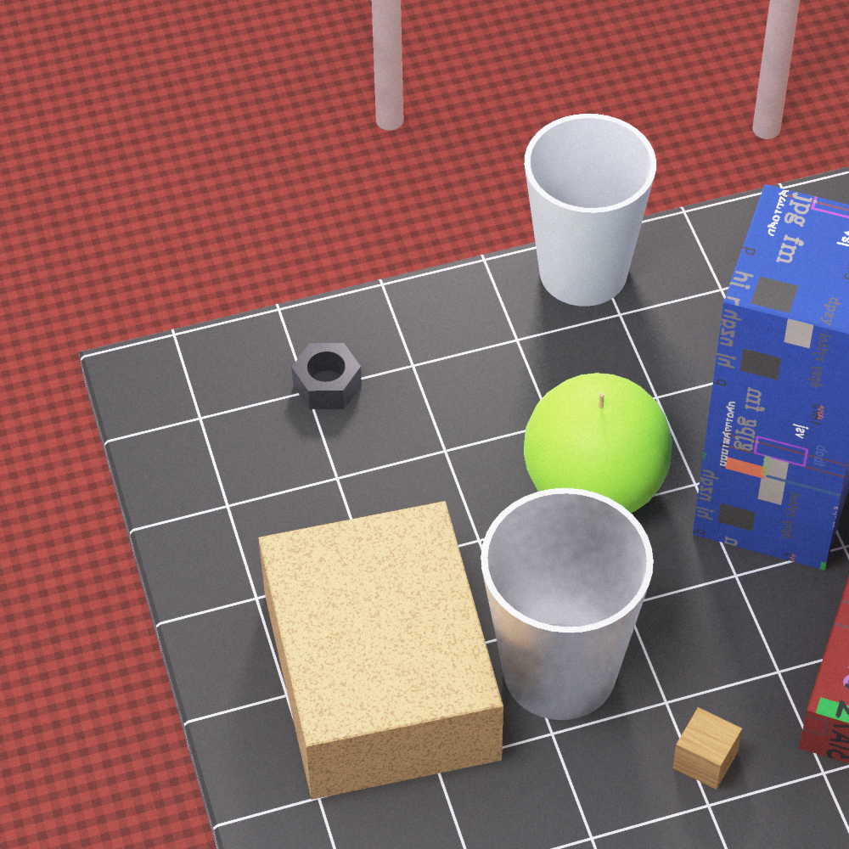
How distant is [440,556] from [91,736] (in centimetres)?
100.4

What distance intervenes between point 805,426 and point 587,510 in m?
0.111

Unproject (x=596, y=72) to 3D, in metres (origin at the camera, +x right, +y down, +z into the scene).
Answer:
(0.176, -0.361, 2.657)

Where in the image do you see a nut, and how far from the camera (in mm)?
[326, 362], 1397 mm

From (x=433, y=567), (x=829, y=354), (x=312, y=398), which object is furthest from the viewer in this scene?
(x=312, y=398)

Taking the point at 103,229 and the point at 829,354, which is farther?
the point at 103,229

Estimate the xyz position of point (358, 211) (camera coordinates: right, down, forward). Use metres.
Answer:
(-0.065, -0.209, 2.550)

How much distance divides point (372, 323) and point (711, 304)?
187 mm

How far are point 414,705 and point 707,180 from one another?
1430 mm

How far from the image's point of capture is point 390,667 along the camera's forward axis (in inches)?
48.47

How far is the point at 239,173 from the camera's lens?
2581 millimetres

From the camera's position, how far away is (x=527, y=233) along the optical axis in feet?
8.305

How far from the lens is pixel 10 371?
95.97 inches

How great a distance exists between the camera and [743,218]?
1.464 metres

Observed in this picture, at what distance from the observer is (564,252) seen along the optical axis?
1387 mm

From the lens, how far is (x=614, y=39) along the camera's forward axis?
2.684 metres

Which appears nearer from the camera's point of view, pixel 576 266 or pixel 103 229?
pixel 576 266

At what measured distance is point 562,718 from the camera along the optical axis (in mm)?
1274
